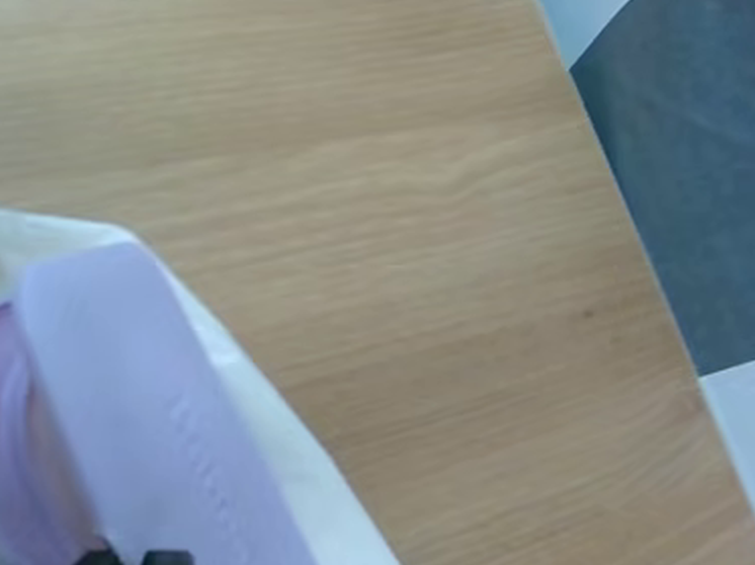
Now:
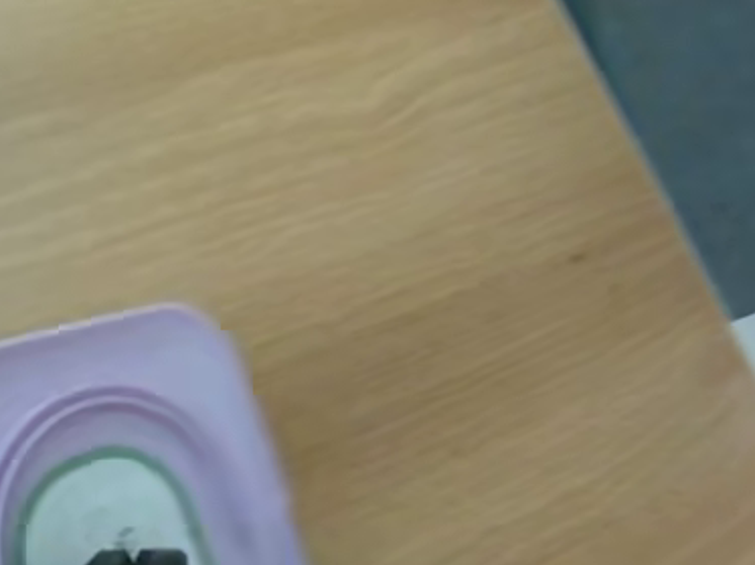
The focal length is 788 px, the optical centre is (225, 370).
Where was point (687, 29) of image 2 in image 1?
[684, 152]
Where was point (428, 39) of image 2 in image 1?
[490, 135]
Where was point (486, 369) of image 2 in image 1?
[517, 388]
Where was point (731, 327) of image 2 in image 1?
[699, 380]
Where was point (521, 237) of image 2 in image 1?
[549, 293]
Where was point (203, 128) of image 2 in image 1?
[325, 184]
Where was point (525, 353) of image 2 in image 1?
[546, 380]
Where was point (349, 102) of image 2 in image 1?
[430, 176]
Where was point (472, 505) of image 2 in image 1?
[501, 487]
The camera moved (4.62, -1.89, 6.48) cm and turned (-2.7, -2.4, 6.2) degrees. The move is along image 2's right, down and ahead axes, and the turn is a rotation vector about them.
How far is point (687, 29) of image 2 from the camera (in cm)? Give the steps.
Same point in image 1: (684, 152)
Lens distortion: small
With the camera's turn undone = (684, 152) rotated by (2.7, 2.4, -6.2) degrees = (707, 53)
Parallax in y = 53 - 29 = 24 px
Pixels from centre = 53 - 370 = -317 px
Depth = (focal length * move down - pixels from centre * move ahead) / parallax = (788 * (-1.89) - (-317) * 6.48) / 24 = (-1489.32 - (-2054.16)) / 24 = 564.84 / 24 = 23.5 cm
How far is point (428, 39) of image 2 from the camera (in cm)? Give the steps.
Same point in image 1: (490, 135)
Lens distortion: small
With the camera's turn undone = (490, 135) rotated by (2.7, 2.4, -6.2) degrees = (502, 60)
Parallax in x = 502 - 428 = 74 px
Pixels from centre = 502 - 225 = 277 px
Depth = (focal length * move right - pixels from centre * move ahead) / parallax = (788 * 4.62 - 277 * 6.48) / 74 = (3640.56 - 1794.96) / 74 = 1845.6 / 74 = 24.9 cm
